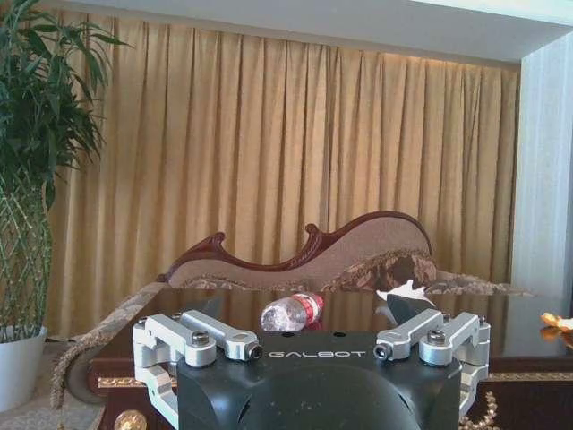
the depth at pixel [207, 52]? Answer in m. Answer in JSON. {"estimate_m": 2.61}
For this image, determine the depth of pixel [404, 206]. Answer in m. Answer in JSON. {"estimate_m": 2.87}
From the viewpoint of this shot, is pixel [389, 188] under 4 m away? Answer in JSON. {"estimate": true}
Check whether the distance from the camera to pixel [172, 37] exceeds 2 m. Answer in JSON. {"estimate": true}
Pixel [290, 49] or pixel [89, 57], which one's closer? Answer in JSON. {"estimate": "pixel [89, 57]"}
